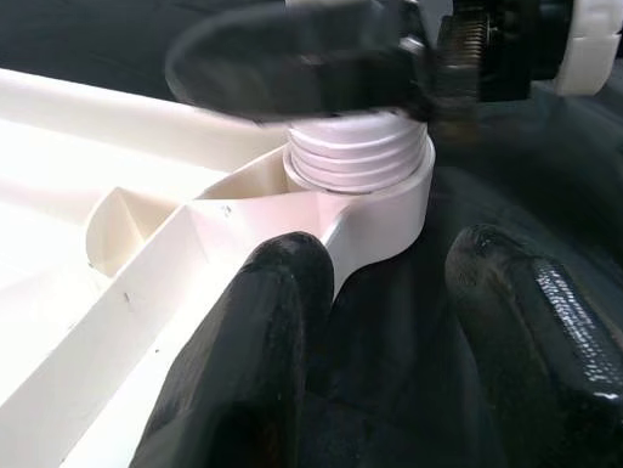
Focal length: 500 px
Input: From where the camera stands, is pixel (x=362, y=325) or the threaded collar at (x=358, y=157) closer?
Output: The threaded collar at (x=358, y=157).
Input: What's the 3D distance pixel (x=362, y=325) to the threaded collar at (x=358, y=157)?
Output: Approximately 0.06 m.
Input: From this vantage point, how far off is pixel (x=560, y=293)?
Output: Approximately 0.06 m.
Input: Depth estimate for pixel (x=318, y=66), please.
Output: Approximately 0.10 m.
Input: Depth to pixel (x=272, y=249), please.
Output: Approximately 0.08 m.
